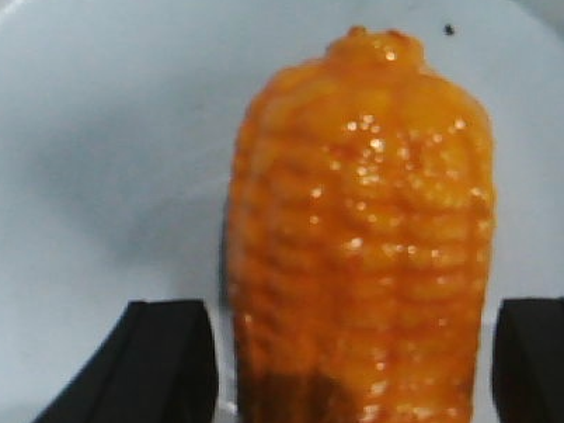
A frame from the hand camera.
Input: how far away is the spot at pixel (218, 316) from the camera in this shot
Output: 14.5 cm
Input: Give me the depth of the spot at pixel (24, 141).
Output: 14.1 cm
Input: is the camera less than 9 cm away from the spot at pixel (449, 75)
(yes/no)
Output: no
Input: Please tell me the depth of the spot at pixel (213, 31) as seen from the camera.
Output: 13.5 cm
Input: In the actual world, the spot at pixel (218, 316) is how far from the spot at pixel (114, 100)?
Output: 4.8 cm
